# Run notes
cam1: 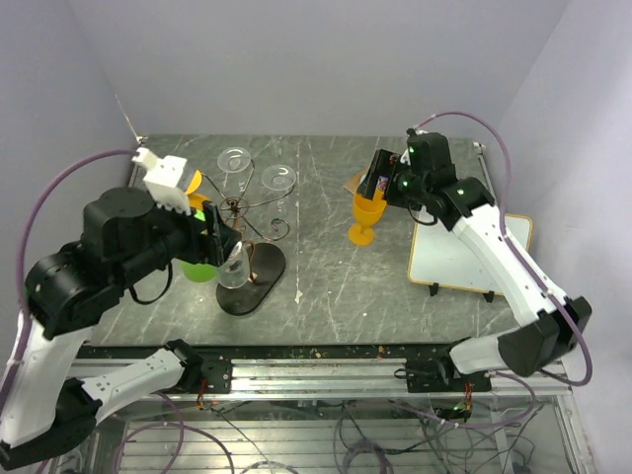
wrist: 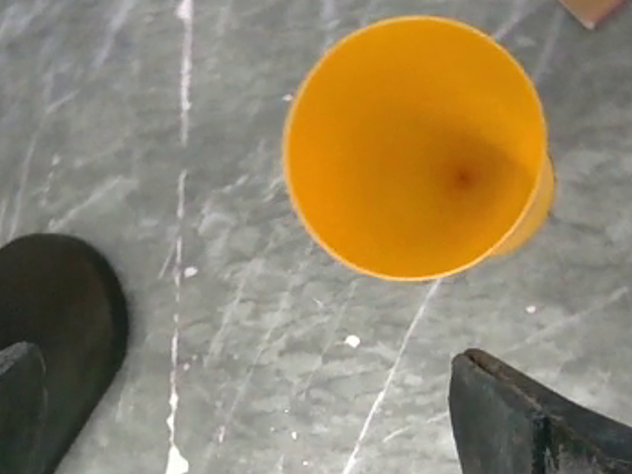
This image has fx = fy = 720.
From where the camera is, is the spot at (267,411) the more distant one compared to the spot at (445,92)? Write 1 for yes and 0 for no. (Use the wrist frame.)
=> 1
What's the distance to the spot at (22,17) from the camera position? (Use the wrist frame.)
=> 0.490 m
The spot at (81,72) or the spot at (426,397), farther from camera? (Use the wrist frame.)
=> the spot at (81,72)
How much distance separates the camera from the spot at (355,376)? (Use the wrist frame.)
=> 0.406 m
